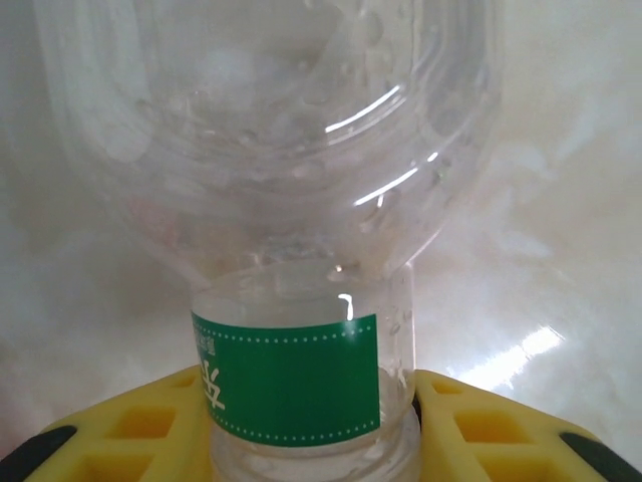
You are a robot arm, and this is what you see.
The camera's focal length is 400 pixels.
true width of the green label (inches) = 0.7
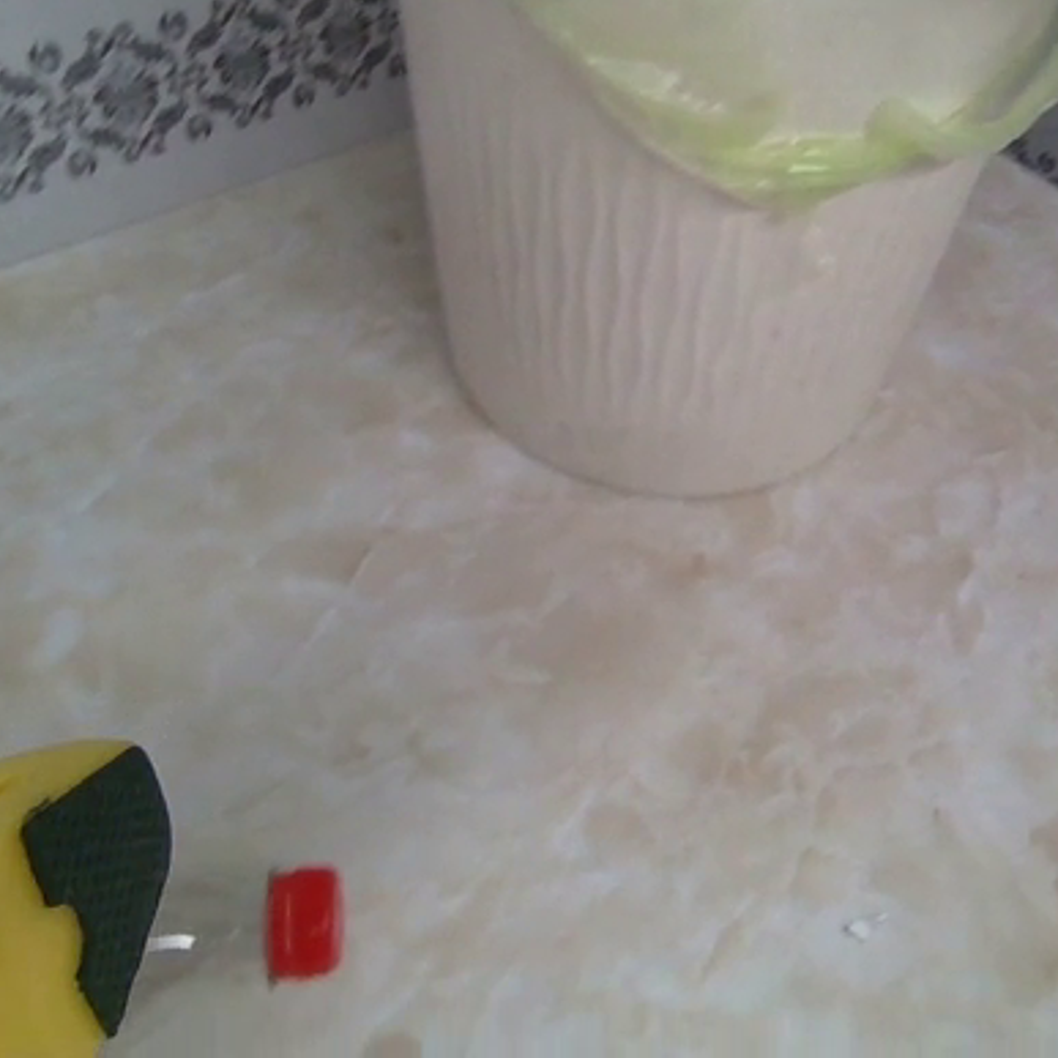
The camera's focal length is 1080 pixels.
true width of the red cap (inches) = 0.8
